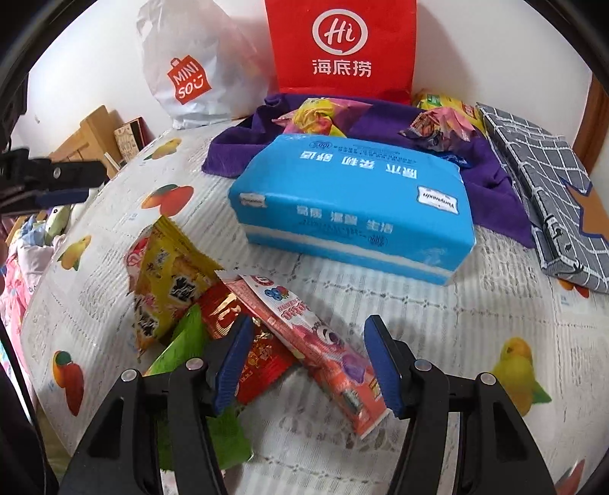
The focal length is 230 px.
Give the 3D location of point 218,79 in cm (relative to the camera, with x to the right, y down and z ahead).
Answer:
(-15.4, -30.7, 29.2)

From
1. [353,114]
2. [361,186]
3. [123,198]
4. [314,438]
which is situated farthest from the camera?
[123,198]

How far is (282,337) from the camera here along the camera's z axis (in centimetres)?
11.4

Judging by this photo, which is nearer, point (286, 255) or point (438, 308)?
point (438, 308)

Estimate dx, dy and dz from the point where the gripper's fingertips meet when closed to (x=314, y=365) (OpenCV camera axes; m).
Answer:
(0.002, 0.018, -0.018)

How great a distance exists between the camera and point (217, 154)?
230mm

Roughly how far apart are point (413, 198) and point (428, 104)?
30.6 centimetres

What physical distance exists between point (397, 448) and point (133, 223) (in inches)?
12.76

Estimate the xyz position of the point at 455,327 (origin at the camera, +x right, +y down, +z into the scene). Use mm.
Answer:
(99, 46, 132)

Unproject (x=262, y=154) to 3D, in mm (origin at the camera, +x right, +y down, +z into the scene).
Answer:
(-34, -77, 158)

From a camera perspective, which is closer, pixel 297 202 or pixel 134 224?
pixel 297 202

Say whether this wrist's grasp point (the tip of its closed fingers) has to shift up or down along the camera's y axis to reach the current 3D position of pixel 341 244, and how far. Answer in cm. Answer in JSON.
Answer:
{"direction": "up", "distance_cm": 4.6}

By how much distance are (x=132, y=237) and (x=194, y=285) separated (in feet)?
0.503

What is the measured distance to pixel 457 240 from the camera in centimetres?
10.9

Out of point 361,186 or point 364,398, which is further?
point 361,186

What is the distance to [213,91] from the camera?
12.28 inches

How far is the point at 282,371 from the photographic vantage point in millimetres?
116

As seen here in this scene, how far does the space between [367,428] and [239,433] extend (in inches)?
2.58

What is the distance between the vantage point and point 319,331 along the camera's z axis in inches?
4.65

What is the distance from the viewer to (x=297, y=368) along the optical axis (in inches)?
4.94

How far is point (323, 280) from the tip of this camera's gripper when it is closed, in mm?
40

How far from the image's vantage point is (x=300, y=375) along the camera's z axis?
12.3 cm

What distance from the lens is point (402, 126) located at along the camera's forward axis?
11.55 inches

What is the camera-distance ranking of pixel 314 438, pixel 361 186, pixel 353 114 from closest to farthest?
pixel 314 438 < pixel 361 186 < pixel 353 114

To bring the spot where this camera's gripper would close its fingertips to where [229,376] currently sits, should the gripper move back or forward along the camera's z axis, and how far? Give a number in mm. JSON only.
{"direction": "back", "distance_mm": 56}

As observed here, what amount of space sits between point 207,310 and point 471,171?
0.301 meters

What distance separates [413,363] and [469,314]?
10.1 centimetres
